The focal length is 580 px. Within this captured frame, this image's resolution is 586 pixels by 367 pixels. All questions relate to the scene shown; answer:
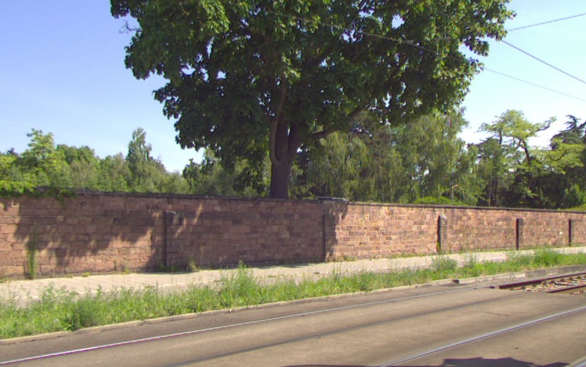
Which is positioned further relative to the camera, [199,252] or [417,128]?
[417,128]

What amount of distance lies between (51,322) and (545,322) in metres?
6.79

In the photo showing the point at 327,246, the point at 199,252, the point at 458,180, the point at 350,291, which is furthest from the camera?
the point at 458,180

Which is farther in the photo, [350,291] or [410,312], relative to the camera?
[350,291]

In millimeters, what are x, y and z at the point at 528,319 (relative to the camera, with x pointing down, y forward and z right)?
(1957, 8669, 3549)

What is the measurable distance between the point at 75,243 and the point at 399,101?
11.1 m

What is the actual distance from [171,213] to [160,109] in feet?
9.61

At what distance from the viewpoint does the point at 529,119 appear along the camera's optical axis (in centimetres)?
6238

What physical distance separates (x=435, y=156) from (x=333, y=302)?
46566 millimetres

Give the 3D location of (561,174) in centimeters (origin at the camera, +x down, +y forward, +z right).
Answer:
(-91, 6435, 2960)

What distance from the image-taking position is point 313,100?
54.1 feet

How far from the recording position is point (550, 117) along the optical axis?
63988mm

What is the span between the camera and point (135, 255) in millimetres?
14904

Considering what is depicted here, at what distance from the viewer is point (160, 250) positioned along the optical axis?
15.3 metres

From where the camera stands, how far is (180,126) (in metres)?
15.7

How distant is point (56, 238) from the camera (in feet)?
44.4

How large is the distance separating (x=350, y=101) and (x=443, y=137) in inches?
1524

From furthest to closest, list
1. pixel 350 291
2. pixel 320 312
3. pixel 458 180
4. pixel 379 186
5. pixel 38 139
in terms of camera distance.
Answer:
pixel 38 139, pixel 379 186, pixel 458 180, pixel 350 291, pixel 320 312

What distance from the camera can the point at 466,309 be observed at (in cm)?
949

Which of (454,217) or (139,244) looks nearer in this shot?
(139,244)

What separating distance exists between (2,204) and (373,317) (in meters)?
8.73

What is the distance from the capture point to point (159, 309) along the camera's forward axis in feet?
28.5

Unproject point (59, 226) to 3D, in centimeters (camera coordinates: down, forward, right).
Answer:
(97, 1363, -547)
